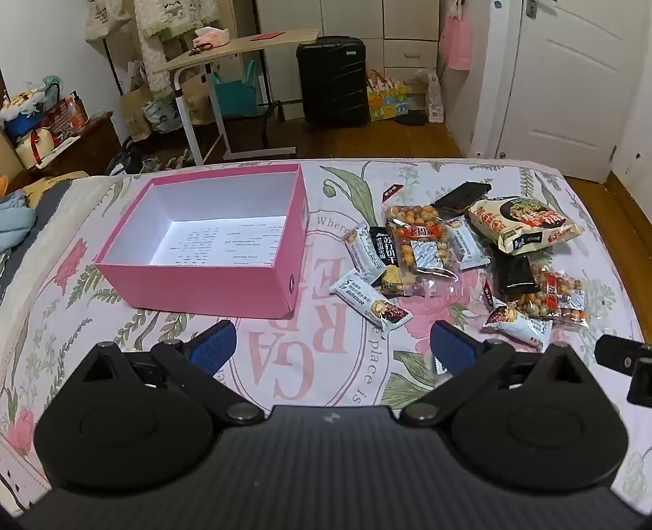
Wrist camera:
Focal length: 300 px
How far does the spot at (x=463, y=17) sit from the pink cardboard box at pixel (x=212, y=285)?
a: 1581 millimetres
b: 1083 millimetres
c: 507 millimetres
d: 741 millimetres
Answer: a
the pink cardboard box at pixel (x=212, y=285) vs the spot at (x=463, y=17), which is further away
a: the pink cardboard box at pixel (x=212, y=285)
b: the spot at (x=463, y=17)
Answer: b
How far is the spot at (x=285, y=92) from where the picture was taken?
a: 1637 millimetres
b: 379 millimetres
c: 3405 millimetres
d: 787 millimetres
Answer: a
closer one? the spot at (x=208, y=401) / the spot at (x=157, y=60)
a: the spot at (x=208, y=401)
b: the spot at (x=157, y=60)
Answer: a
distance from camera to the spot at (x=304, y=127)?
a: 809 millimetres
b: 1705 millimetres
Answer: b
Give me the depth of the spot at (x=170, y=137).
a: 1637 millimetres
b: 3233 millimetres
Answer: a
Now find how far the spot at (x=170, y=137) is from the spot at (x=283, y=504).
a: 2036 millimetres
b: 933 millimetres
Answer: a
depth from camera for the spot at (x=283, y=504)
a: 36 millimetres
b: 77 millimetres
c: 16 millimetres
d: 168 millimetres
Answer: a
